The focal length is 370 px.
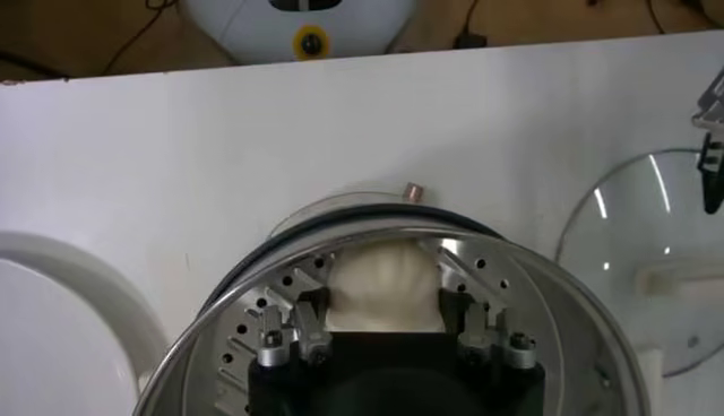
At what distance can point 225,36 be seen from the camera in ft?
2.70

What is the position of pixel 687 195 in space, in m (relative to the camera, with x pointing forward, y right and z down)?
(0.437, 0.382, -0.017)

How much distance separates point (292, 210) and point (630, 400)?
308 millimetres

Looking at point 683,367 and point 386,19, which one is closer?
point 683,367

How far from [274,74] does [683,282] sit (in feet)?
1.54

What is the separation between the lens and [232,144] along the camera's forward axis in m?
0.37

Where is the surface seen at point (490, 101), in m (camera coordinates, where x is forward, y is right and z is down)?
(0.396, 0.133, -0.116)

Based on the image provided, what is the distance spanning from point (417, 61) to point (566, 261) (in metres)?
0.28

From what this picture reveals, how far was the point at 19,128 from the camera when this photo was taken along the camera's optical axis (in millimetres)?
344

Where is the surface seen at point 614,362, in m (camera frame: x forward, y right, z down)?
(0.215, 0.146, 0.089)

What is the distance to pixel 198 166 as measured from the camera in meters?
0.37

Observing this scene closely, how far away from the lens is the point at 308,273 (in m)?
0.26

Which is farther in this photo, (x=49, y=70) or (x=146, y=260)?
(x=49, y=70)

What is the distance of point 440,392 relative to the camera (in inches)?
4.93

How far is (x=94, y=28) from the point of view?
3.155 ft

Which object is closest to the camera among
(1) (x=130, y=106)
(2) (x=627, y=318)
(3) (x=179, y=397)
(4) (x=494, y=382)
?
(4) (x=494, y=382)

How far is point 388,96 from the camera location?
1.255 feet

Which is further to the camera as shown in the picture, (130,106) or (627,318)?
(627,318)

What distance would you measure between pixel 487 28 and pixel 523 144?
84.9 cm

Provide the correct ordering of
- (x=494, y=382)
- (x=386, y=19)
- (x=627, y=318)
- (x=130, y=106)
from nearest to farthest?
1. (x=494, y=382)
2. (x=130, y=106)
3. (x=627, y=318)
4. (x=386, y=19)

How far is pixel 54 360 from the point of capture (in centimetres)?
37.1

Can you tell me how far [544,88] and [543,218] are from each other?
0.14 metres

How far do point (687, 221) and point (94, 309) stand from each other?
2.170 feet
